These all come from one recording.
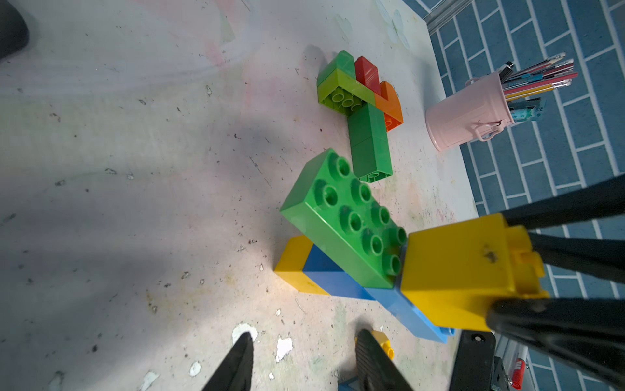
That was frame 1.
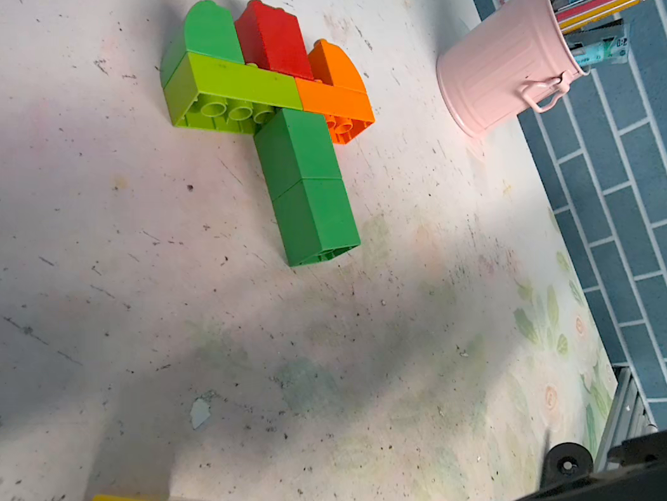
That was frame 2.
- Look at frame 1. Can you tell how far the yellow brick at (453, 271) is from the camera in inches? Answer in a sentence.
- From the lens, the yellow brick at (453, 271) is about 3.5 inches away.
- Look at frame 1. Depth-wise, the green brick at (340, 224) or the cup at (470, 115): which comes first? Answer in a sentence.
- Out of the green brick at (340, 224) and the cup at (470, 115), closest to the camera is the green brick.
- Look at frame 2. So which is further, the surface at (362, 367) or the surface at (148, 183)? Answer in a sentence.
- As for the surface at (362, 367) and the surface at (148, 183), the farther away is the surface at (362, 367).
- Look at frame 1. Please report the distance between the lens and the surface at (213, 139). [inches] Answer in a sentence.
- In camera coordinates, the surface at (213, 139) has a depth of 6.6 inches.
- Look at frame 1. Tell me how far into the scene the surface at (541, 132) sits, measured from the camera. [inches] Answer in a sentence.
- The camera is separated from the surface at (541, 132) by 19.5 inches.
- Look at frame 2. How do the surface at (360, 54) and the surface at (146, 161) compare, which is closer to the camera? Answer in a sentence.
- Between the surface at (360, 54) and the surface at (146, 161), the one closer to the camera is the surface at (146, 161).
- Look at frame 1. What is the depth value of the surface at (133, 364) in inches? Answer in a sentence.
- As far as I can tell, the surface at (133, 364) is 4.6 inches from the camera.
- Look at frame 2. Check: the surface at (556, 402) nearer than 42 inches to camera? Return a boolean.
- True
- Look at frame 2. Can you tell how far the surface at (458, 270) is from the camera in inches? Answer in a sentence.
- The image puts the surface at (458, 270) at a depth of 14.8 inches.
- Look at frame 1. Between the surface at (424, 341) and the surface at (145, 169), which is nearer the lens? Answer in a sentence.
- The nearer to the camera, of the surface at (145, 169) and the surface at (424, 341), is the surface at (145, 169).
